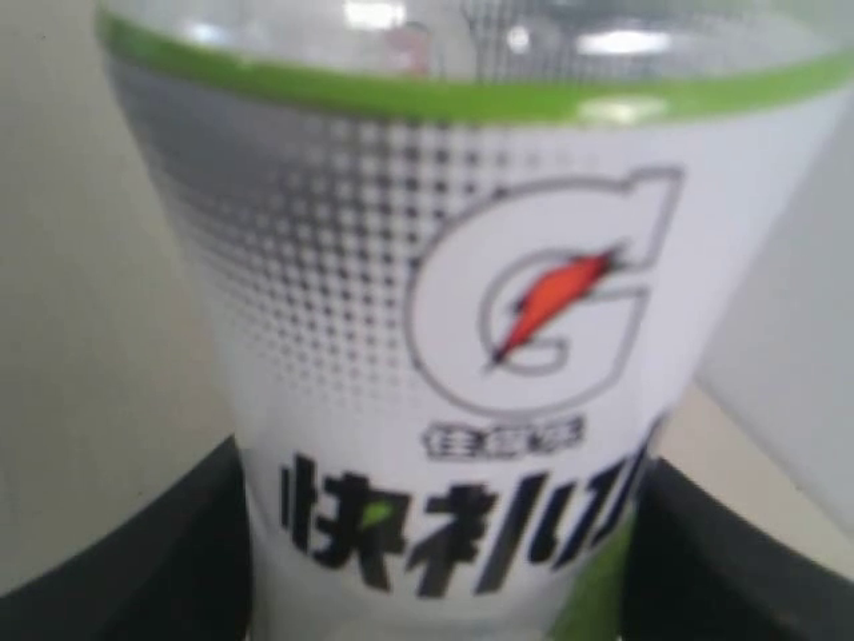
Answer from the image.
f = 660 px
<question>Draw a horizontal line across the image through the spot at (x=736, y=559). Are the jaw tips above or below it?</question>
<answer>The jaw tips appear above the spot at (x=736, y=559) in the image.</answer>
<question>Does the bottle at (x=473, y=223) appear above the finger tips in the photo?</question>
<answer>Yes.</answer>
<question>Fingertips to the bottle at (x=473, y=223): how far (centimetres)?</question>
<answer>Close to 7.6 centimetres.</answer>
